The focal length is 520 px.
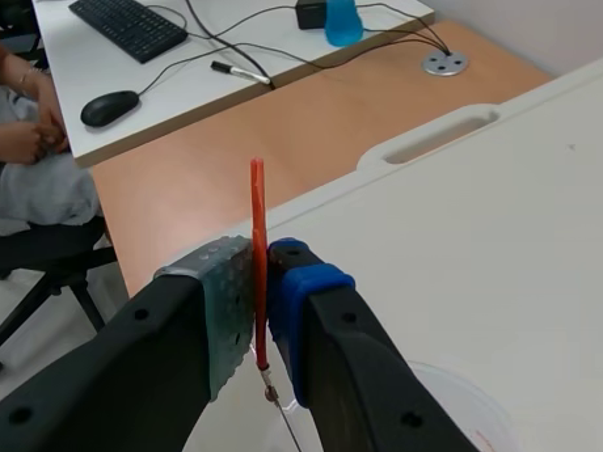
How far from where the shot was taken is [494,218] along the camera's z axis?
1.137 feet

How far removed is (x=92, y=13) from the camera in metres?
1.145

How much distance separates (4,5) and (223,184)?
179.3 cm

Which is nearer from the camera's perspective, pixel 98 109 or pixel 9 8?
pixel 98 109

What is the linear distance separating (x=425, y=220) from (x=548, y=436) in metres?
0.156

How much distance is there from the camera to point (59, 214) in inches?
38.96

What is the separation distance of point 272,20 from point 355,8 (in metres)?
0.191

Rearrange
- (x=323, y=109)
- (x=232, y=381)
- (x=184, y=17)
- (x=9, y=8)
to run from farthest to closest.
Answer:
(x=9, y=8)
(x=184, y=17)
(x=323, y=109)
(x=232, y=381)

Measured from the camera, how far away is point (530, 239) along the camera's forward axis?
0.332m

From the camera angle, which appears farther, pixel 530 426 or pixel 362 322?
pixel 530 426

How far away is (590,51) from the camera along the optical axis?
27.70 inches

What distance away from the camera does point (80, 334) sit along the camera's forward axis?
4.886 ft

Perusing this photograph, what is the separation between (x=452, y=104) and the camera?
77.4cm

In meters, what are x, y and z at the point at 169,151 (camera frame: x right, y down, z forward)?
(-0.206, -0.117, 0.812)

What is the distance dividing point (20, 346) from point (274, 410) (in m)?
1.477

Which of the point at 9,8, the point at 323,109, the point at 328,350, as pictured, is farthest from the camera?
the point at 9,8

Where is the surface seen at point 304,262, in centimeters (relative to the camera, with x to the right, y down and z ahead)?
(0.1, 0.8, 11.3)

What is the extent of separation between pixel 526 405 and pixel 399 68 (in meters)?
0.690

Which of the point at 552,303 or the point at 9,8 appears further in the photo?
the point at 9,8

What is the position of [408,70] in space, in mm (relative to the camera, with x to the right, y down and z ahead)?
(176, -256, 847)

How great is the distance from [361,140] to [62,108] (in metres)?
0.551

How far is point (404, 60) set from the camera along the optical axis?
0.866m

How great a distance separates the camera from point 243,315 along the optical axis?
11.9 centimetres
